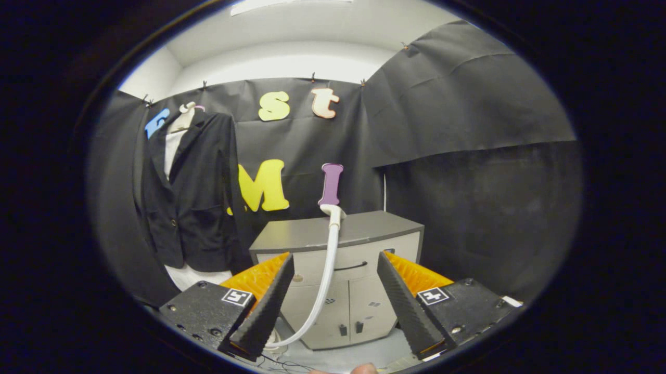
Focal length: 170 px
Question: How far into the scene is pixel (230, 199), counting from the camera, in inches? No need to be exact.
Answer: 18 inches

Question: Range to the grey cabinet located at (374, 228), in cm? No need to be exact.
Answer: 51 centimeters

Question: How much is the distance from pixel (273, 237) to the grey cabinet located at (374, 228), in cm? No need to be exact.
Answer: 32 centimeters

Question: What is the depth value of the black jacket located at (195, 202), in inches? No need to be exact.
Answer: 15 inches

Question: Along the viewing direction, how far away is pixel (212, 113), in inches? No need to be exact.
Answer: 17 inches

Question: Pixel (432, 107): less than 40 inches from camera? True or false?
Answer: true

